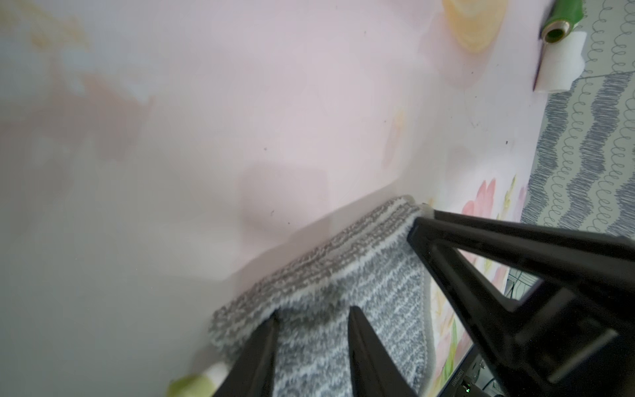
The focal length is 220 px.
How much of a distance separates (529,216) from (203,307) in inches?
24.22

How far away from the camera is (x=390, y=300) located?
0.141 m

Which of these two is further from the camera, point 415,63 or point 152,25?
point 415,63

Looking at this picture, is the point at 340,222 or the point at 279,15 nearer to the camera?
the point at 279,15

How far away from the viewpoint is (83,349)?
0.062m

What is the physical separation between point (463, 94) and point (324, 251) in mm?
163

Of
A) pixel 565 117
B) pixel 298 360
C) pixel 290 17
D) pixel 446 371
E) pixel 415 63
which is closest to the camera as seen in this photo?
pixel 290 17

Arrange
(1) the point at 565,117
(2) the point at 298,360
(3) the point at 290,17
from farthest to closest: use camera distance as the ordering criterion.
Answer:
1. (1) the point at 565,117
2. (2) the point at 298,360
3. (3) the point at 290,17

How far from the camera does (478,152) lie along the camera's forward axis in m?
0.218

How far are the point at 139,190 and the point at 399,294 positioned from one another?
149 mm

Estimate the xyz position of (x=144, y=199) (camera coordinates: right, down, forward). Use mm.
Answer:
(-49, 1, 64)

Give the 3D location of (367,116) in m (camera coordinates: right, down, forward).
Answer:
(0.027, -0.037, 0.113)

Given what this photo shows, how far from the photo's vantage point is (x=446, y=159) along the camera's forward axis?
0.178 metres

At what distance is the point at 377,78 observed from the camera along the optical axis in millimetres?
112

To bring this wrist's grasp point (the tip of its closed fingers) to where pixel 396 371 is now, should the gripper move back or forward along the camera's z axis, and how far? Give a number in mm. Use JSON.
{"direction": "back", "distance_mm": 32}

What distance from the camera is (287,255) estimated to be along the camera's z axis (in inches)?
3.91

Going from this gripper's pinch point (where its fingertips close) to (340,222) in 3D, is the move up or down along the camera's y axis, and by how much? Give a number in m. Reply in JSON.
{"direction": "up", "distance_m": 0.037}

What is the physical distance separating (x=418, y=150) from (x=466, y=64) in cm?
8.3

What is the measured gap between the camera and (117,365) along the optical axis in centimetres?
6.8

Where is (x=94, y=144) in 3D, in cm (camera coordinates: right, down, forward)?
(-5.6, -1.2, 5.6)

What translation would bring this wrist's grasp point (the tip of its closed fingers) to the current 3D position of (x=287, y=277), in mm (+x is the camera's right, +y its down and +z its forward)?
(-12, -16, 4)

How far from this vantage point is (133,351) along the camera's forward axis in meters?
0.070

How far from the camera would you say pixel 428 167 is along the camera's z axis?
162mm

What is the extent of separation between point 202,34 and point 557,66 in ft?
1.361

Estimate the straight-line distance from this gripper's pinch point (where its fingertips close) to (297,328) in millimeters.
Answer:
12

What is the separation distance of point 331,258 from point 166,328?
70 mm

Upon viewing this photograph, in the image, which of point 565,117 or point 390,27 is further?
point 565,117
